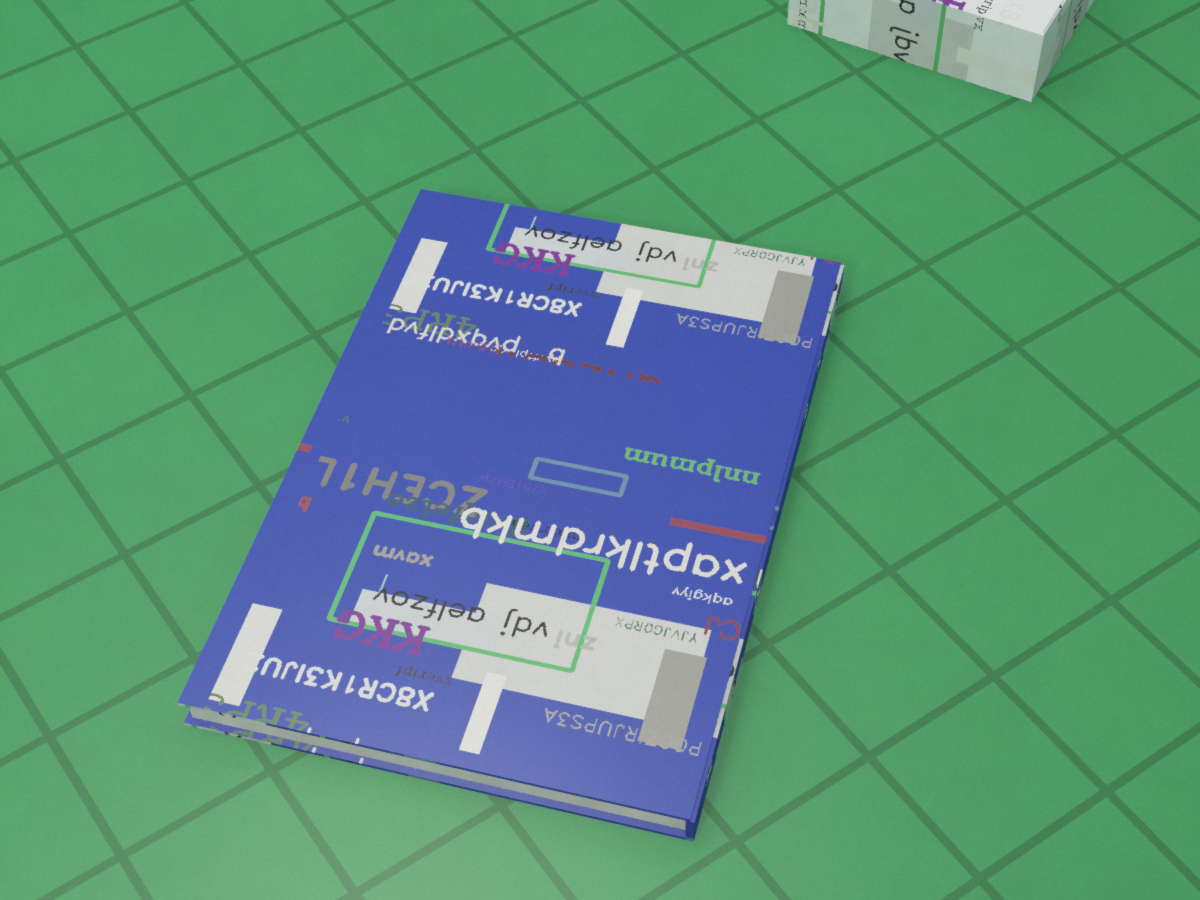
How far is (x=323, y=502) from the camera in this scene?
52.6 cm

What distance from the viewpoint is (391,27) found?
2.191ft

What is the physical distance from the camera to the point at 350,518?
0.52 m

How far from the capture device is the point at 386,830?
1.559 ft

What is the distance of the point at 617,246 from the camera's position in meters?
0.59

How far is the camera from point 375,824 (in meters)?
0.48

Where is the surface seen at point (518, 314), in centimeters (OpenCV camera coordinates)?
(-2.3, -3.8, 56.9)

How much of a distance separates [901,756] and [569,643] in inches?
3.35

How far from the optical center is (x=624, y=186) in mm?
617

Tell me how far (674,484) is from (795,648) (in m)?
0.06

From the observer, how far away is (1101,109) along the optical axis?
63.6cm

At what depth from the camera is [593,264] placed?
0.58 meters

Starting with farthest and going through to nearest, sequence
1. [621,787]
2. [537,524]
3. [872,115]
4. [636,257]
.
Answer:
[872,115] > [636,257] > [537,524] > [621,787]

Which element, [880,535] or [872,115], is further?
[872,115]

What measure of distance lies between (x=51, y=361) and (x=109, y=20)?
154 mm

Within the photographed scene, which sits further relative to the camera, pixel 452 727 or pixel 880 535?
pixel 880 535

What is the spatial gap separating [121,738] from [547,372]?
0.15 meters

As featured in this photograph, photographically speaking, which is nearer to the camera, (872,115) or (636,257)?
(636,257)

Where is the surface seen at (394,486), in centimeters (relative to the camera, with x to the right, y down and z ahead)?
(-5.4, 1.0, 52.9)

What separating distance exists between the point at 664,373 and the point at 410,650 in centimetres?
11.1

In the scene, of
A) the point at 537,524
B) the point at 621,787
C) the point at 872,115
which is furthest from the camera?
the point at 872,115

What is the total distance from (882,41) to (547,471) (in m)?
0.21

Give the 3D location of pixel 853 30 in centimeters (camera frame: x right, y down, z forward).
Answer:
(8.2, -13.6, 65.3)
